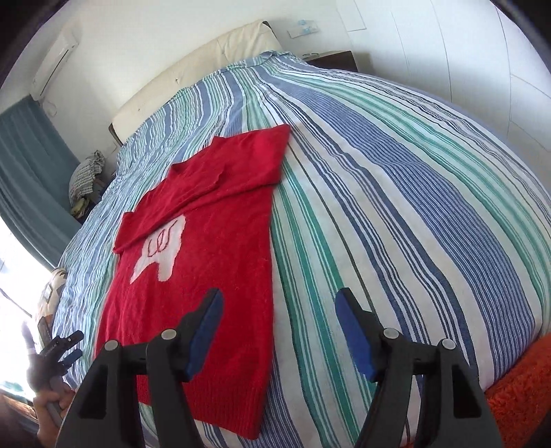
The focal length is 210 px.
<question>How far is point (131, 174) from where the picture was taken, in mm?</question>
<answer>994mm</answer>
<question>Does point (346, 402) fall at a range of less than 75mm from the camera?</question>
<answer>Nope</answer>
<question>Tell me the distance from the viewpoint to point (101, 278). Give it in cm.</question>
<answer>35.6cm</answer>
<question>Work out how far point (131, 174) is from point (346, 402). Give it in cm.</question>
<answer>135.8cm</answer>
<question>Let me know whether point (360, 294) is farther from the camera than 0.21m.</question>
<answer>Nope</answer>
